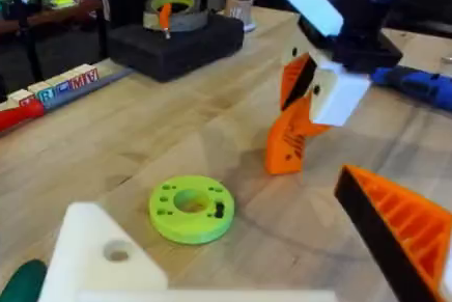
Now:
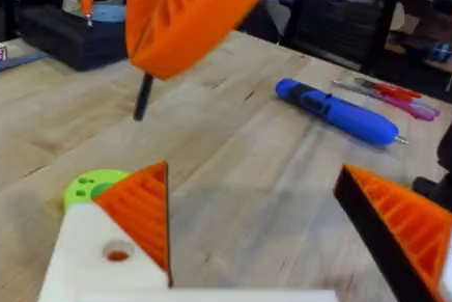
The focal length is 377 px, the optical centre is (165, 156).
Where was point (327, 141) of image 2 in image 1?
[436, 128]
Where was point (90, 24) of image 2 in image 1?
[169, 36]
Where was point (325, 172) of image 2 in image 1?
[434, 163]
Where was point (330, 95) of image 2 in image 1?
[437, 76]
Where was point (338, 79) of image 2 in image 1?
[450, 55]
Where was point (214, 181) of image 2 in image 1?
[301, 180]
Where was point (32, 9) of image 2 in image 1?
[118, 30]
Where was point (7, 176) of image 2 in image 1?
[102, 187]
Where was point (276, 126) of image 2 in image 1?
[372, 116]
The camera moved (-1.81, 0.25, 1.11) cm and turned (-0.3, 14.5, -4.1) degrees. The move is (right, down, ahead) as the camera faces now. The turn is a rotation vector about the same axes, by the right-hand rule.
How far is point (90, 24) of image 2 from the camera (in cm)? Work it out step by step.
Match in image 1: (169, 36)
Lens distortion: small
Without the rotation = (169, 36) rotated by (0.3, -14.5, 4.1) degrees = (81, 28)
Parallax in x = 81 - 90 = -9 px, too small to triangulate
Estimated depth ≈ 63.0 cm
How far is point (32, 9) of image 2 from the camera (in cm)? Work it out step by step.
Match in image 1: (118, 30)
Lens distortion: small
Without the rotation = (118, 30) rotated by (0.3, -14.5, 4.1) degrees = (26, 13)
Parallax in x = 26 - 32 = -6 px, too small to triangulate
Estimated depth ≈ 68.1 cm
